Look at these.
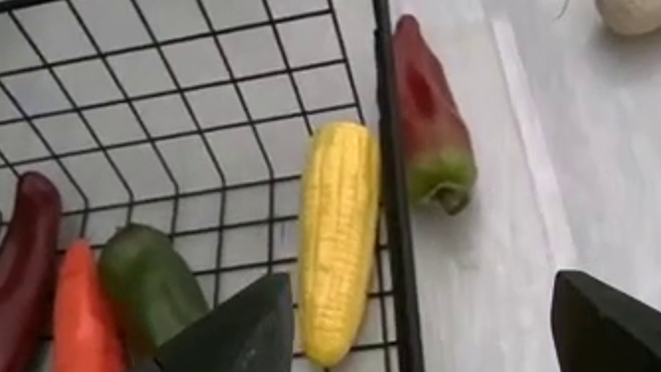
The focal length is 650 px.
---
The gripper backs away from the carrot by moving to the right.
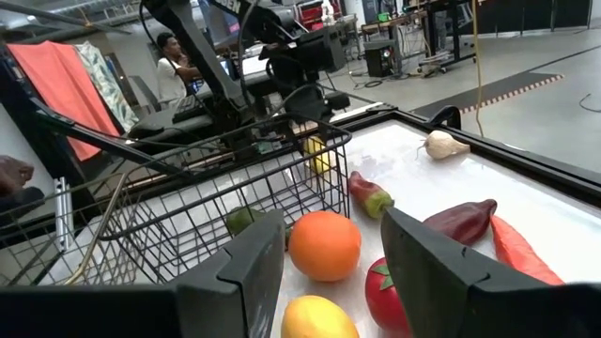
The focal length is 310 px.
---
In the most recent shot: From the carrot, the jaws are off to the left as seen in the photo.
